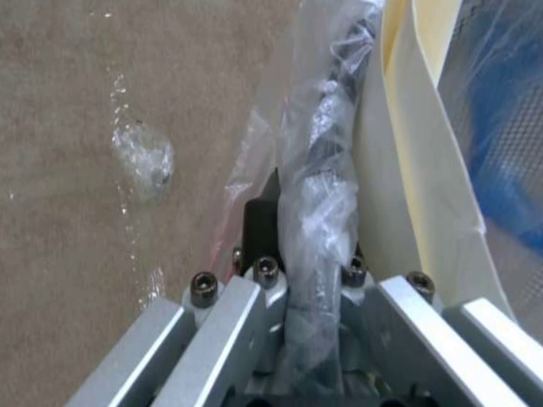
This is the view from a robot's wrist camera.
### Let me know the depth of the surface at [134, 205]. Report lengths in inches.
~19.2 in

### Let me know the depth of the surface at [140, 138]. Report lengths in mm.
~483 mm

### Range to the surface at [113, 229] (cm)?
~46.5 cm

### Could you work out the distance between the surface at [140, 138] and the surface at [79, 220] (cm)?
~12.8 cm

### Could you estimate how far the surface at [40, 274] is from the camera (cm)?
~40.7 cm

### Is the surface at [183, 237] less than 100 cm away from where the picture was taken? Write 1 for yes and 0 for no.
1

